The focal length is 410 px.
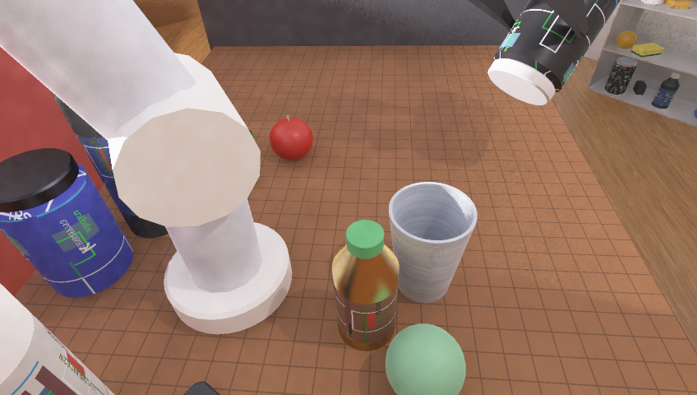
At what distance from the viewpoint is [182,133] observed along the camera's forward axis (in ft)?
0.88

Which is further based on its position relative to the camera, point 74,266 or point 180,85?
point 74,266

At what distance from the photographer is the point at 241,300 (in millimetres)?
397

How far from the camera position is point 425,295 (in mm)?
414

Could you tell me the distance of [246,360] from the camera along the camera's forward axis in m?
0.39

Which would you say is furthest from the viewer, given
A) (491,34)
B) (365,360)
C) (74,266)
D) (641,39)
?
(641,39)

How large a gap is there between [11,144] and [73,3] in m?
0.67

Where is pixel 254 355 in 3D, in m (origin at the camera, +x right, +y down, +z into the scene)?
(-0.090, 0.152, 0.391)

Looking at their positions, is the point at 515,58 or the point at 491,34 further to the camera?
the point at 491,34

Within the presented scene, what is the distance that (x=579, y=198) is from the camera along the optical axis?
534 millimetres

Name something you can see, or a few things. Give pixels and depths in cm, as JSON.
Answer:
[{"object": "ball", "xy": [425, 362], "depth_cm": 31.5}, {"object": "cup", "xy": [432, 222], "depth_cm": 42.9}, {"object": "jar", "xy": [544, 50], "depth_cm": 42.5}]

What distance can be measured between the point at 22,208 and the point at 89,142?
89mm

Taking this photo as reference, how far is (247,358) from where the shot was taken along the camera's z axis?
0.39 metres

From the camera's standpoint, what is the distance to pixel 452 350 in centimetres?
32.5

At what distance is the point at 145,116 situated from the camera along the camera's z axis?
10.14 inches

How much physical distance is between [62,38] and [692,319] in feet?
4.65

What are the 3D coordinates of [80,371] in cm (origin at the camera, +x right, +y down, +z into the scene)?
(-19.3, 12.5, 29.3)

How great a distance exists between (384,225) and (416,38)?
1.859 feet
